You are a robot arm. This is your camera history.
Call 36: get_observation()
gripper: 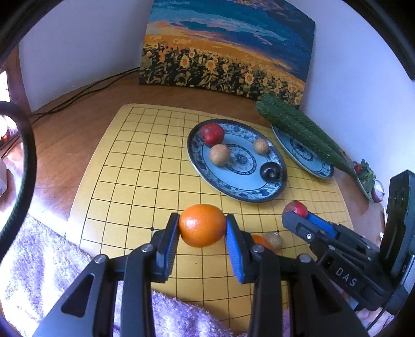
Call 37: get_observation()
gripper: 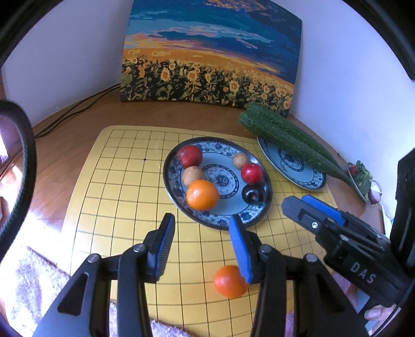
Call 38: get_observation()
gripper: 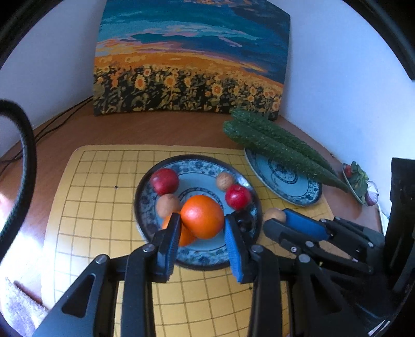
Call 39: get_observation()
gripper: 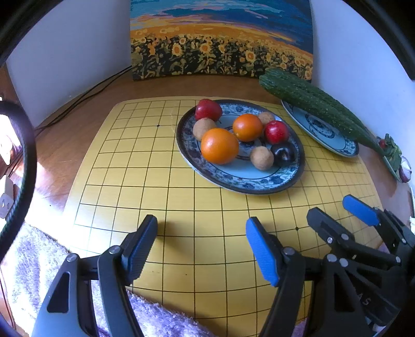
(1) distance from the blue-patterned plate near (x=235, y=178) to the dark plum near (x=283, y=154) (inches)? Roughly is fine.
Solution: 2 in
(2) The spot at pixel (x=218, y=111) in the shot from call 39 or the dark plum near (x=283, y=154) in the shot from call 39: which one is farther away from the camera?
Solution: the spot at pixel (x=218, y=111) in the shot from call 39
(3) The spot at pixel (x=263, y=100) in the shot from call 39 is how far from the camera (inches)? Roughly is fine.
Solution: 10 in
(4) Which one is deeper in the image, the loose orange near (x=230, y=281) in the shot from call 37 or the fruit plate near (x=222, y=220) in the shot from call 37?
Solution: the fruit plate
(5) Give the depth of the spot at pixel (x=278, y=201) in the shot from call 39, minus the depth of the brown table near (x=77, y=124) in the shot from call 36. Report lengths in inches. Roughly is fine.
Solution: -2 in
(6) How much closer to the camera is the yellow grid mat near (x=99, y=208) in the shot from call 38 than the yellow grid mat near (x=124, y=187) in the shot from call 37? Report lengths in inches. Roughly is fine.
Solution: 1 in
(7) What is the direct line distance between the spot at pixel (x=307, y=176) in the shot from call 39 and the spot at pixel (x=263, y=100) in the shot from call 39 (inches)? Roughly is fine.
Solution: 7 in
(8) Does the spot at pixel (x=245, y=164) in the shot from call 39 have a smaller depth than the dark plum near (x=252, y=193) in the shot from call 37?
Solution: yes
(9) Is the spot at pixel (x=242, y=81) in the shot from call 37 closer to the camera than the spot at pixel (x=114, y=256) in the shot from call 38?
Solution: no
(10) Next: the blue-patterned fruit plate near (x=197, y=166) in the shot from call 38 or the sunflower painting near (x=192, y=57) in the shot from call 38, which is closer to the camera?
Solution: the blue-patterned fruit plate
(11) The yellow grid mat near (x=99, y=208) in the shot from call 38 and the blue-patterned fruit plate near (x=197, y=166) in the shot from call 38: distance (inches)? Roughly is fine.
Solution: 5 in
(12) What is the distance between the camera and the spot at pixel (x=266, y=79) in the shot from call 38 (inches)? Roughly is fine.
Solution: 14 in
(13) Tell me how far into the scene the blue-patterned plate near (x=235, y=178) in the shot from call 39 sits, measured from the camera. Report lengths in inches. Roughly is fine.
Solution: 6 in
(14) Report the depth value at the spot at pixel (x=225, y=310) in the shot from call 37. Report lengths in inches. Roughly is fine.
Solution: 4 in
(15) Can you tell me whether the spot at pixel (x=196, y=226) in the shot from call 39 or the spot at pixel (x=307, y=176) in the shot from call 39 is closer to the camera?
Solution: the spot at pixel (x=196, y=226) in the shot from call 39
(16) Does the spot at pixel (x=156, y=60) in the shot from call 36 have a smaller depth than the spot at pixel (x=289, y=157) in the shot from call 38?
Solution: no
